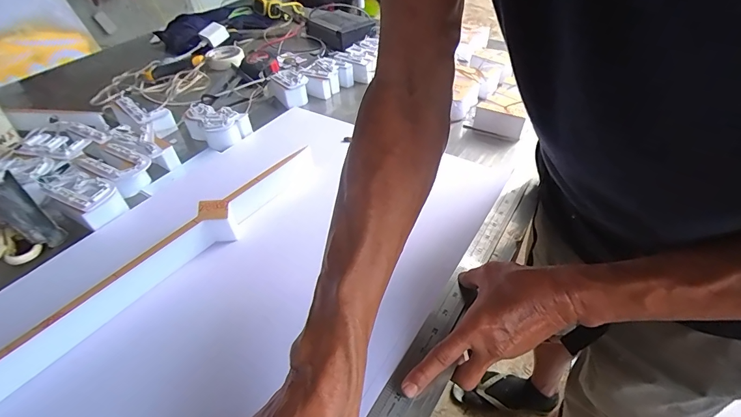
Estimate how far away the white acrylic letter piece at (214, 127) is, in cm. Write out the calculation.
Edges: (186, 110), (252, 133)
Real size ≈ 12.6 cm
Size in pixels = √((252 - 186)² + (133 - 110)²) = 70 px
Focal length ≈ 370 px
Distance from the camera = focal length × real size / size in pixels = 370 × 12.6 / 70 = 66.6 cm
